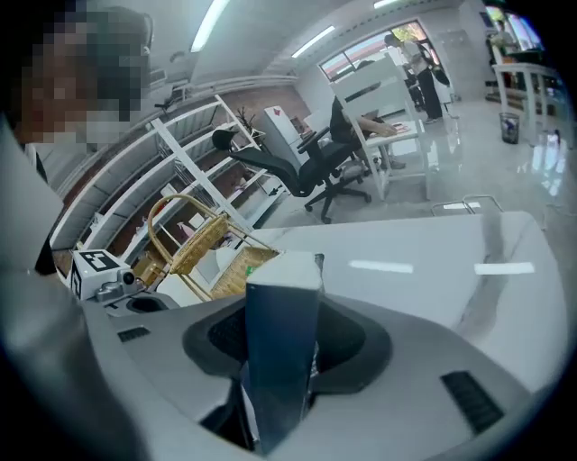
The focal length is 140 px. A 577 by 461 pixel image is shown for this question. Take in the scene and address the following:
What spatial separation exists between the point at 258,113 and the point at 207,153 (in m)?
1.781

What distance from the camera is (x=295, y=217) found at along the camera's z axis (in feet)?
5.169

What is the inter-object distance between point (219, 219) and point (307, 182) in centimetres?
84.0

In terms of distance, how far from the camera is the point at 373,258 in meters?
0.247

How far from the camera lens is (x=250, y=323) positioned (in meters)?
0.065

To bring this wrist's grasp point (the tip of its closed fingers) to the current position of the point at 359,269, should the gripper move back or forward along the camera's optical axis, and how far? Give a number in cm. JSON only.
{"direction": "forward", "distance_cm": 14.7}

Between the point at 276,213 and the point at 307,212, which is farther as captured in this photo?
the point at 276,213

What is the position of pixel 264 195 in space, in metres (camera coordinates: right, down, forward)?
(-0.478, -0.612, 2.681)

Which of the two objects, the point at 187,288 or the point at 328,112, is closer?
the point at 187,288

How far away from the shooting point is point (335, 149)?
84.5 cm

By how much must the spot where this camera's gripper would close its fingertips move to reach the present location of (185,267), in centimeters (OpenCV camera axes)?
(-19.2, 2.8, 11.5)

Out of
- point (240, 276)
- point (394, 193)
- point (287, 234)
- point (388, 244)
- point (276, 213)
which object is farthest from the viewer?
point (276, 213)

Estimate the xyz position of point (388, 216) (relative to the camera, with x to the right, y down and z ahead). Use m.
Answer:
(0.652, -0.064, 0.778)

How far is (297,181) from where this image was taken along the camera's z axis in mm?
1032

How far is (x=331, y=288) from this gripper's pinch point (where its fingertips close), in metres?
0.202

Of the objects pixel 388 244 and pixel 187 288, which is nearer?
pixel 388 244

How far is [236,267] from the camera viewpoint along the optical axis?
1.548 feet

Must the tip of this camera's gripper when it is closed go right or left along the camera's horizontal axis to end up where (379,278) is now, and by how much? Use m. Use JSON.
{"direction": "right", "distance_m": 0.172}

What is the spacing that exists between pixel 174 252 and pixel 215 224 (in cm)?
212.2

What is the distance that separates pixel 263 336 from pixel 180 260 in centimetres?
23.4

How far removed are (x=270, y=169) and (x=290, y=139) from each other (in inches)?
79.86

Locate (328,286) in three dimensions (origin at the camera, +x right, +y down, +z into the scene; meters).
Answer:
(0.086, 0.130, 0.272)

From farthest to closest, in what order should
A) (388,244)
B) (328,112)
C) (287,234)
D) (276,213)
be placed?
1. (276,213)
2. (328,112)
3. (287,234)
4. (388,244)

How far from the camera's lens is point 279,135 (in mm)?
2339

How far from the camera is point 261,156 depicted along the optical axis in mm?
1060

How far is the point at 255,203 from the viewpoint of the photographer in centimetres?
255.5

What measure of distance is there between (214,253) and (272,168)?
0.874 metres
